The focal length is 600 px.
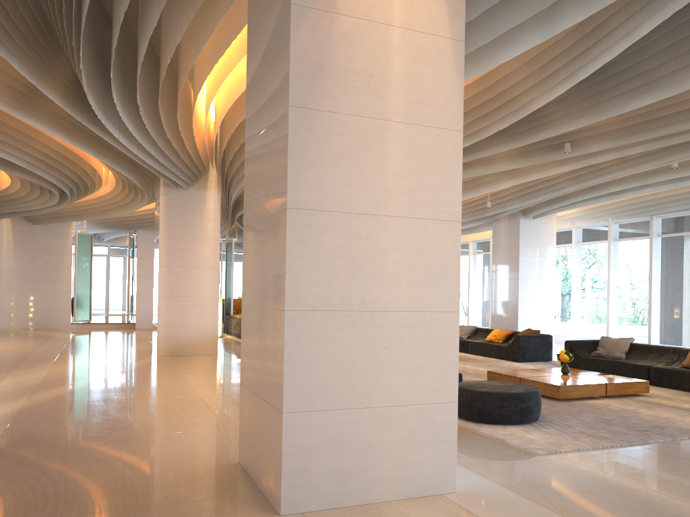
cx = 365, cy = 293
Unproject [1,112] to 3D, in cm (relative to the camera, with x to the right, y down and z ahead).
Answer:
(-537, -267, 880)

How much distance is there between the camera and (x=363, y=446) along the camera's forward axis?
12.6 feet

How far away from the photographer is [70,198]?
15.6 m

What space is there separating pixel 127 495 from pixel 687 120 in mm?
7374

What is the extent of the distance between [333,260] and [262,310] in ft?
2.37

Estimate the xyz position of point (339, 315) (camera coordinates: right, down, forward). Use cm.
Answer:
(-17, 14, 378)

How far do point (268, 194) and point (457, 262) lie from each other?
4.52ft

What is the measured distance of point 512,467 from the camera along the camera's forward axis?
15.6ft

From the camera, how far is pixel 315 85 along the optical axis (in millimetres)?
3708

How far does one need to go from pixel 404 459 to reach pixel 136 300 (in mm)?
19209

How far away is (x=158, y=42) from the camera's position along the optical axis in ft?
28.7

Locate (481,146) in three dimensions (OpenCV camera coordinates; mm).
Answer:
(1761, -2231, 9089)

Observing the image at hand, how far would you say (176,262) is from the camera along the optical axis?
495 inches

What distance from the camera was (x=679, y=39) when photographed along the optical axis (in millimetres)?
5784

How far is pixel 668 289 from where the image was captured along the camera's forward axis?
14.9 meters

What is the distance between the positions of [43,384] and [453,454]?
22.3 ft

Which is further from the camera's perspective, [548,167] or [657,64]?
[548,167]

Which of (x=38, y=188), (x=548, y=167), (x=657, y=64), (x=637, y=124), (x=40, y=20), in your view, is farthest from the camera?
(x=38, y=188)

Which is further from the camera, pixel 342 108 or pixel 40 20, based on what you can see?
pixel 40 20

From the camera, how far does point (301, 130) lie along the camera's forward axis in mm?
3676

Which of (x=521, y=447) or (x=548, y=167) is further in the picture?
(x=548, y=167)

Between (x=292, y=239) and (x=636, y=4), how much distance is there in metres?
3.45

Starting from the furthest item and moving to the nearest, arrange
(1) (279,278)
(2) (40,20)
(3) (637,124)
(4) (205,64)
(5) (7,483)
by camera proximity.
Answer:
(3) (637,124) → (4) (205,64) → (2) (40,20) → (5) (7,483) → (1) (279,278)
